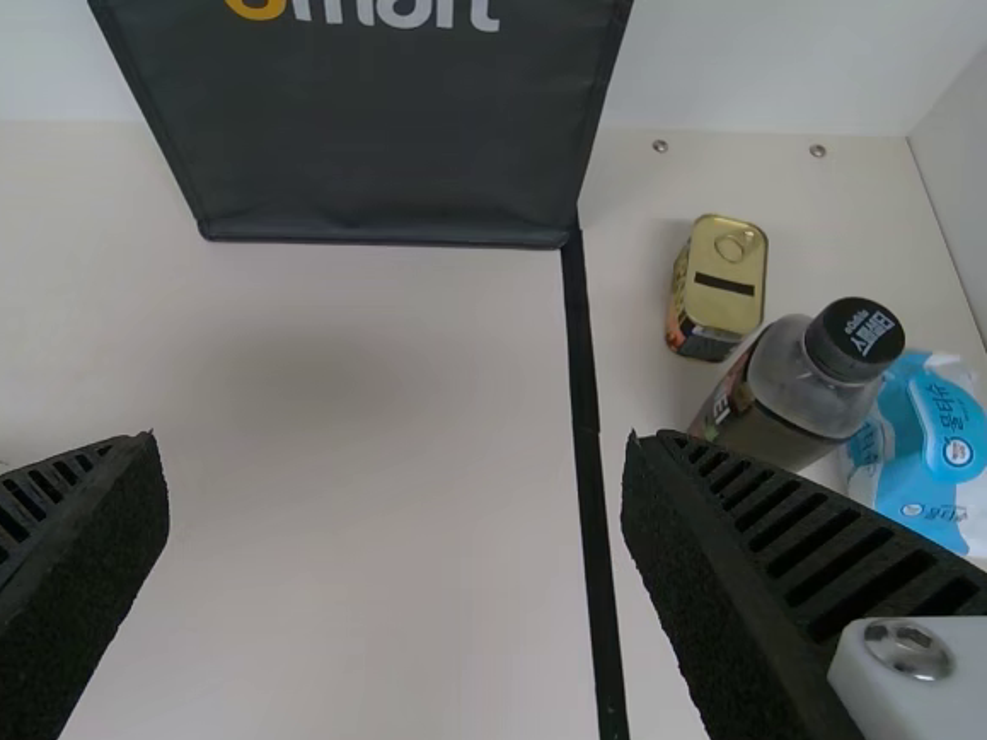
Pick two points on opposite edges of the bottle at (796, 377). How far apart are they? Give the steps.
True size: about 6.6 cm
Edge pixels: (754, 345), (860, 425)
Apparent size = sqrt((860 - 754)^2 + (425 - 345)^2) = 133 px
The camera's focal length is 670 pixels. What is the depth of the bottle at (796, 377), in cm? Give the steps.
Distance = focal length * true size / apparent size = 670 * 6.6 / 133 = 33.2 cm
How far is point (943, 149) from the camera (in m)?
0.552
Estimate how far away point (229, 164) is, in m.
0.465
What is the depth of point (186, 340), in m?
0.497
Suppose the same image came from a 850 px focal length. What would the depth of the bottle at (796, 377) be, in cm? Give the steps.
Distance = focal length * true size / apparent size = 850 * 6.6 / 133 = 42.2 cm
